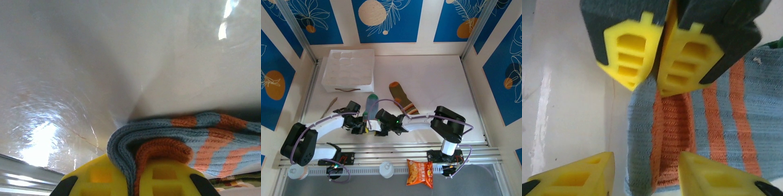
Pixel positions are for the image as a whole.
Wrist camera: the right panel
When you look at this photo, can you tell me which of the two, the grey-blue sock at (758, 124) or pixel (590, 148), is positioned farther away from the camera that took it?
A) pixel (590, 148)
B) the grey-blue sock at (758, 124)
B)
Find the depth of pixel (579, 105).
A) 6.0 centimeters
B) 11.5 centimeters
B)
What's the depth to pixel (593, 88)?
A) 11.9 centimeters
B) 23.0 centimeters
A)
